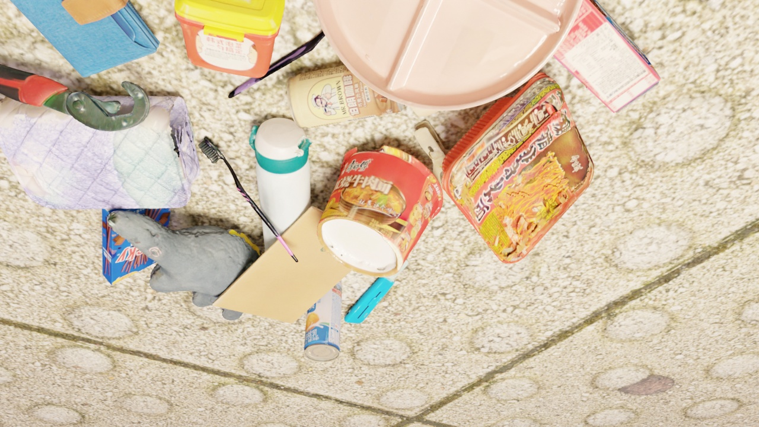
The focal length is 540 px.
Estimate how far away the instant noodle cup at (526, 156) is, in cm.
61.8
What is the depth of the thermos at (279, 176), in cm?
69.2
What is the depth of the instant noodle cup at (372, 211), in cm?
65.5
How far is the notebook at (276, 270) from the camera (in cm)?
75.2
